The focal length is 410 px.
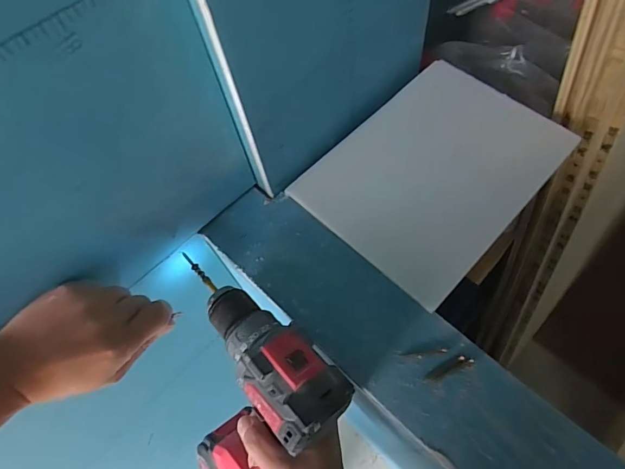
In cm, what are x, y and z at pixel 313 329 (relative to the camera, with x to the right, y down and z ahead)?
(0.2, 8.5, 36.5)

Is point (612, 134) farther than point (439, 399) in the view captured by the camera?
Yes

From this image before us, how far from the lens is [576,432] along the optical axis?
0.303m

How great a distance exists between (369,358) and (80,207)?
0.832 feet

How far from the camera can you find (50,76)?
238 mm

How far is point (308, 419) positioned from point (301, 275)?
0.143 m

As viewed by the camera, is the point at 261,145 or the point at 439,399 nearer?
the point at 439,399

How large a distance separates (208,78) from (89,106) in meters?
0.087

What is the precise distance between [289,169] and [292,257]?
3.55 inches

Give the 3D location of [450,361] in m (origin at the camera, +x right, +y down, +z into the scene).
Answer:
(0.115, 0.106, 0.335)

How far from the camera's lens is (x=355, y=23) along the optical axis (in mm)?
360

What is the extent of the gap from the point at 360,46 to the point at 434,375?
0.996ft

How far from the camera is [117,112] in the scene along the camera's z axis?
279 mm

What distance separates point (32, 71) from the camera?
0.755 feet

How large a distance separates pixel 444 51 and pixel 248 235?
37.4cm

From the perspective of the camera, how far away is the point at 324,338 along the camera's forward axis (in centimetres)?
36.0

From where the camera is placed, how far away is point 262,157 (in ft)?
1.264

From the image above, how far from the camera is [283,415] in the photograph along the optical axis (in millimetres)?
286

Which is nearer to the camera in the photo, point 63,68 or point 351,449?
point 63,68

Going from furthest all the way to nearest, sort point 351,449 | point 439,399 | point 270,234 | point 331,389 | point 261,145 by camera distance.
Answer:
point 351,449 → point 270,234 → point 261,145 → point 439,399 → point 331,389

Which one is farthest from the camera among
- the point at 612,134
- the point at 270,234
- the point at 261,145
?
the point at 612,134

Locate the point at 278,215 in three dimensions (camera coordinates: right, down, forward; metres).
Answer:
(-0.035, -0.019, 0.427)

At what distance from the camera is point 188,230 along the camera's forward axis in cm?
41.1
